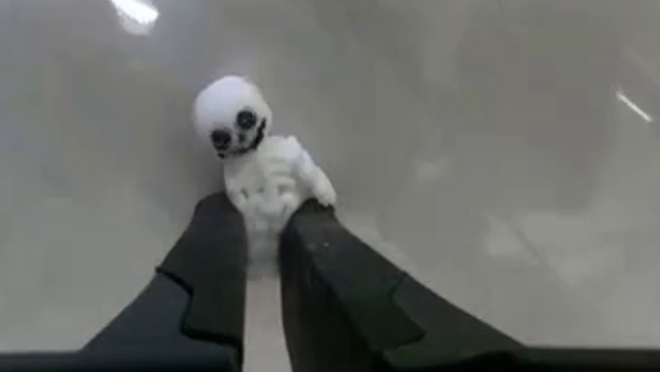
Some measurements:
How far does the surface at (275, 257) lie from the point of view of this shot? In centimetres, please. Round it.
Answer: About 10 centimetres.
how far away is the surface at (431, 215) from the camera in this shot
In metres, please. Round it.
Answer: It's roughly 0.11 metres from the lens.
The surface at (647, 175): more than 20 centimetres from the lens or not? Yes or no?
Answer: no
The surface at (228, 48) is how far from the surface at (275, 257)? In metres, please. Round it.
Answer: Roughly 0.04 metres in a straight line.
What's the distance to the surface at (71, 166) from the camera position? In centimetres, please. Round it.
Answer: The depth is 10 centimetres.
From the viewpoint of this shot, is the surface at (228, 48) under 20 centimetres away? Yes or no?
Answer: yes
